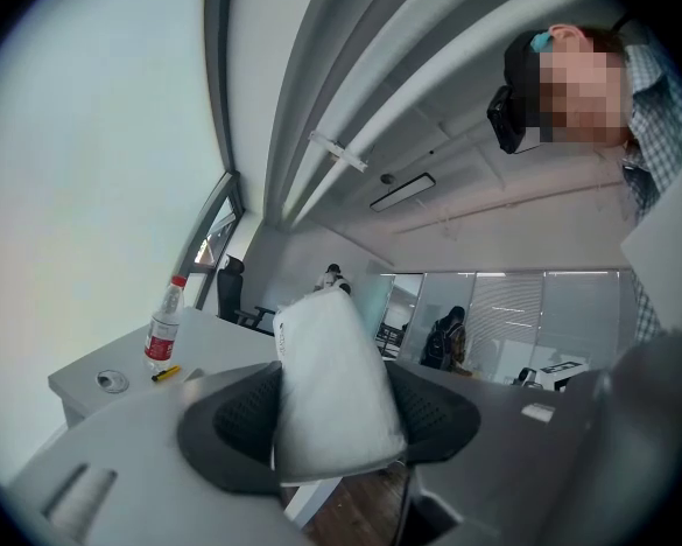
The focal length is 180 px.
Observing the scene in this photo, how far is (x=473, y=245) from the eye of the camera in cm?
266.9

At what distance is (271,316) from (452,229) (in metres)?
3.911

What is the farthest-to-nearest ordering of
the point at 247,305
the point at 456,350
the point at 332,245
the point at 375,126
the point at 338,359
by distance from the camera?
the point at 332,245, the point at 247,305, the point at 456,350, the point at 375,126, the point at 338,359

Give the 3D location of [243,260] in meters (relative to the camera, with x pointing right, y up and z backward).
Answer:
(-1.266, 0.166, -2.094)

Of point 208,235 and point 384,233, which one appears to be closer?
point 208,235

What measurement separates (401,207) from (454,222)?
1.108 m

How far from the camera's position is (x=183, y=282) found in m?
0.296

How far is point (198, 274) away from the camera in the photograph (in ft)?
5.342

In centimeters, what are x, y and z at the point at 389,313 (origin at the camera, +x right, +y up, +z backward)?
(114.2, -93.1, -396.3)

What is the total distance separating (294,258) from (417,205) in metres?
2.567

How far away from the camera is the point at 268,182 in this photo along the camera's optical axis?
1.385m

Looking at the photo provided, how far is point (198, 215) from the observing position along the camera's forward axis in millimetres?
1088

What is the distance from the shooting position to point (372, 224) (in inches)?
159.08

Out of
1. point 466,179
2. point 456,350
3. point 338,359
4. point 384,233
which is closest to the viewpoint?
point 338,359

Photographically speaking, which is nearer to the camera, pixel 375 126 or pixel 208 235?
pixel 375 126

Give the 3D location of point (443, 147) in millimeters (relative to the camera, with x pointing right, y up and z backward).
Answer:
(1352, 1649, -1871)

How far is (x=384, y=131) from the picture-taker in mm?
792

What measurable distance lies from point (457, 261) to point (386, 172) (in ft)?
6.493

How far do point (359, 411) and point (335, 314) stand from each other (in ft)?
0.169

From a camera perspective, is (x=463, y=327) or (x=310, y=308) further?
(x=463, y=327)

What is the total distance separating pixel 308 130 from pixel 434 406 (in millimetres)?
1437

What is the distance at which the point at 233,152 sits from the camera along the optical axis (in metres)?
0.958

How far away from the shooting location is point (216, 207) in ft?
3.797
